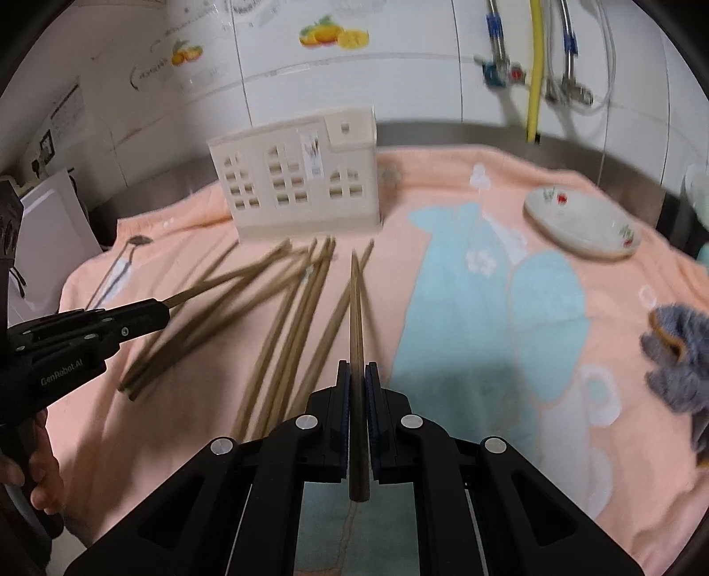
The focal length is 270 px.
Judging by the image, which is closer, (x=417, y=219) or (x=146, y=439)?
(x=146, y=439)

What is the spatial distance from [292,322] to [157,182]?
0.424 meters

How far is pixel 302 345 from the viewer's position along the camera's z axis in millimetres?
199

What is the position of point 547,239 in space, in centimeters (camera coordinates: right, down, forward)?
(24.0, -7.7, 27.0)

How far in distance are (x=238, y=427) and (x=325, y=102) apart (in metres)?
0.416

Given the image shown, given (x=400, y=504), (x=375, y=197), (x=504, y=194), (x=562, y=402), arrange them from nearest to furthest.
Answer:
(x=400, y=504), (x=562, y=402), (x=375, y=197), (x=504, y=194)

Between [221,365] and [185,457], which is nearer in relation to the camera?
[185,457]

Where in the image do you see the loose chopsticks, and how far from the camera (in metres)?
(295, 331), 0.209 metres

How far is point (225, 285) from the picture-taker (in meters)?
0.266

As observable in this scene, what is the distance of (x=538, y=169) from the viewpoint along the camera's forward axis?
32.0 cm

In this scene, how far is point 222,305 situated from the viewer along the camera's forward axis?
24.2 cm

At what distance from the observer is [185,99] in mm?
296

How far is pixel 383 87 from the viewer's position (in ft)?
1.003

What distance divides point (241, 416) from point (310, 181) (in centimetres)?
23.5

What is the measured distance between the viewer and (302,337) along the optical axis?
20.3 centimetres

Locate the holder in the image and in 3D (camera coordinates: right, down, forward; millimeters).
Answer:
[297, 177], at (-61, -133, 267)

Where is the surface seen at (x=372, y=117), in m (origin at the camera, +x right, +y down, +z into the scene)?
(0.020, -0.208, 0.258)

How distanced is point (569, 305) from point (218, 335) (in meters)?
0.315

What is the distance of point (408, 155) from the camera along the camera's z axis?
34.8 centimetres
